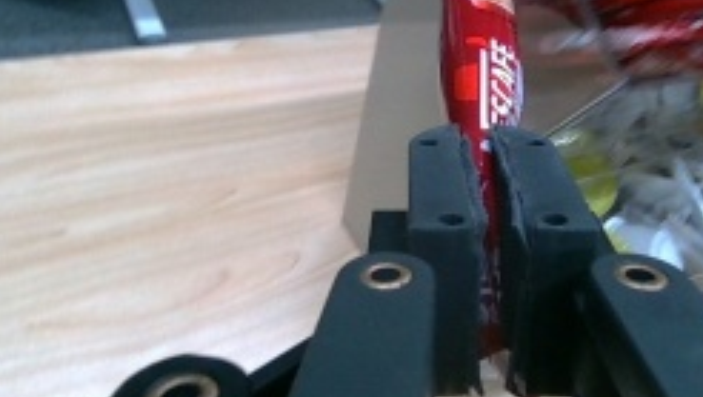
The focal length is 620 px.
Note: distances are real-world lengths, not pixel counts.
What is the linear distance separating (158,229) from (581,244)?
33.4 cm

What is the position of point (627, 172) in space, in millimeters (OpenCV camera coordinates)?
(167, -15, 362)

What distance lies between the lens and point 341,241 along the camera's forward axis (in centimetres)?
39.4

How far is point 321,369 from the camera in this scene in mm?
59

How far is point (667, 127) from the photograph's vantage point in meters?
0.358

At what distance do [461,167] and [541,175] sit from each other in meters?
0.012

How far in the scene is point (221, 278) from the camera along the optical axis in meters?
0.361

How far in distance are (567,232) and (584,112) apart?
15.2 centimetres

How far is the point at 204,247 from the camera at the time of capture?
0.375 meters

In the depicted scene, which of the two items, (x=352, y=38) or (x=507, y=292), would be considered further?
(x=352, y=38)

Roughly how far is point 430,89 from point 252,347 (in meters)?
0.163

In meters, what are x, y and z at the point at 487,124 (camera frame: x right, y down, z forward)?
(0.025, -0.014, 0.113)

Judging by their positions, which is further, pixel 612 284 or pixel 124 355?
pixel 124 355

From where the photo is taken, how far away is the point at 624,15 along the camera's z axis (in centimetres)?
21.3

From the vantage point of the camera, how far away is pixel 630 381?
0.061 metres

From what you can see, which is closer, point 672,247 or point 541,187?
point 541,187

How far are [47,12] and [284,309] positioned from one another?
5.208ft

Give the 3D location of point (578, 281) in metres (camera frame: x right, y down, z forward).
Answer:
(0.029, 0.010, 0.077)

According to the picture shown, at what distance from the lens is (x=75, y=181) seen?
39.5 centimetres

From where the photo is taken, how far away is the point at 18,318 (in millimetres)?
328

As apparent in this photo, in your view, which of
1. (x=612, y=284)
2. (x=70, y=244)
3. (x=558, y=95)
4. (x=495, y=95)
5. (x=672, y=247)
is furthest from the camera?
(x=70, y=244)

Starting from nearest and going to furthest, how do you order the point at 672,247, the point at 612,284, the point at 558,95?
the point at 612,284 → the point at 558,95 → the point at 672,247
